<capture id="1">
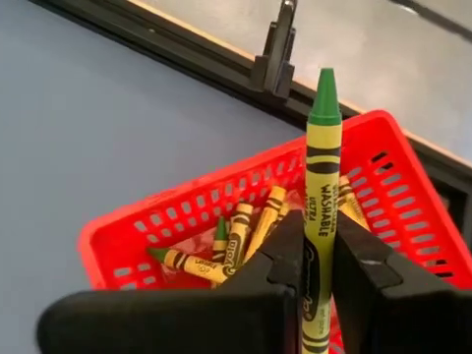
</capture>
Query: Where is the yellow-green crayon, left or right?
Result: right
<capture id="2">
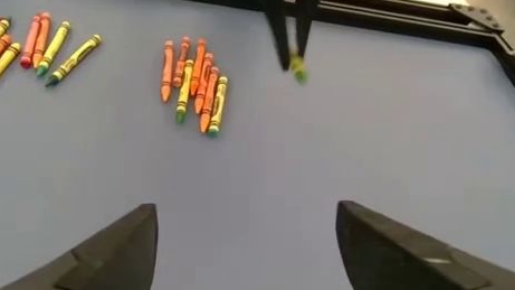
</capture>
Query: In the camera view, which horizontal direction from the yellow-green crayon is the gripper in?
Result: right
